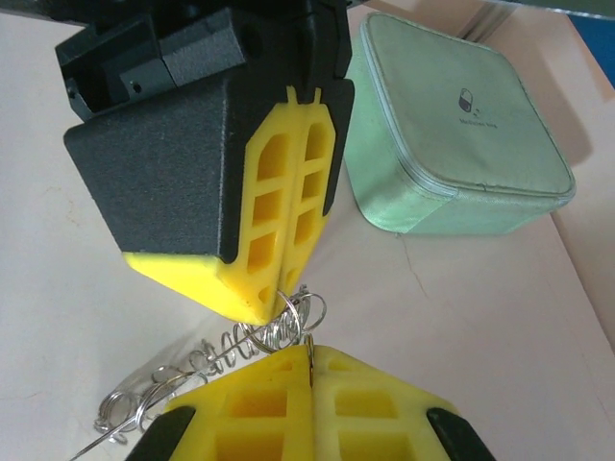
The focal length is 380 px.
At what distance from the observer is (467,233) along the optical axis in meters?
0.435

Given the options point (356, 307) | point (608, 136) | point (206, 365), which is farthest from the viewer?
point (608, 136)

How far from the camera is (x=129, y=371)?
0.808 feet

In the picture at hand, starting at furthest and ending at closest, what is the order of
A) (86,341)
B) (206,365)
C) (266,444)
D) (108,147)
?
(206,365) > (86,341) > (108,147) > (266,444)

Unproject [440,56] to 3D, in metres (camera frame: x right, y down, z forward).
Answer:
(0.153, -0.197, 0.424)

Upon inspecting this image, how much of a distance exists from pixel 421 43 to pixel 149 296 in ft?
1.242

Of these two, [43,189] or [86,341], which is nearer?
[86,341]

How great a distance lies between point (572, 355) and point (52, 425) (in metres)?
0.509

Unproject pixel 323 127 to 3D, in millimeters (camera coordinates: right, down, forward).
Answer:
(5, -26, 97)

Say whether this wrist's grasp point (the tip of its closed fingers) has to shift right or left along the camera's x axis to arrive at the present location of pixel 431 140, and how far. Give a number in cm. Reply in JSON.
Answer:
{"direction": "right", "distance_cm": 11.5}

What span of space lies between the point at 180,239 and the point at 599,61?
0.688 meters

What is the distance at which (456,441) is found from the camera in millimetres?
55

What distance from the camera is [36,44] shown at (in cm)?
32.1

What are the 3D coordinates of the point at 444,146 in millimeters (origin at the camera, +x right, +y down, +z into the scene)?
(130, -79, 353)

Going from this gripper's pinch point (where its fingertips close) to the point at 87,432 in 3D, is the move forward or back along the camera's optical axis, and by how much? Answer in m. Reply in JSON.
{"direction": "forward", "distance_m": 0.130}

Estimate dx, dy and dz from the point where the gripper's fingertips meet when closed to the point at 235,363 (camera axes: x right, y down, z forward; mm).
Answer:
(-52, 64, 182)

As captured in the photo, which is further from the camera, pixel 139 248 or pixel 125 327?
pixel 125 327

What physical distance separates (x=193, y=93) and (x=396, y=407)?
0.221 ft

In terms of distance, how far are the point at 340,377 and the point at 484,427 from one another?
34.6 centimetres

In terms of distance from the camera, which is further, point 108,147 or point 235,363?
point 235,363

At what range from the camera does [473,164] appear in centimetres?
36.2

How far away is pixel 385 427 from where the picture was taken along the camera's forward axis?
0.193 ft

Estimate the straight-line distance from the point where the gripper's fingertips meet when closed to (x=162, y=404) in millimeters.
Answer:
195

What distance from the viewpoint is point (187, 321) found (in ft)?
0.903

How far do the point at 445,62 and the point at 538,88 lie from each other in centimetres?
30.0

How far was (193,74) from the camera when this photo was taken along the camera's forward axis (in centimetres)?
7.3

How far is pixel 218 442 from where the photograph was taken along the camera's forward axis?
0.059 m
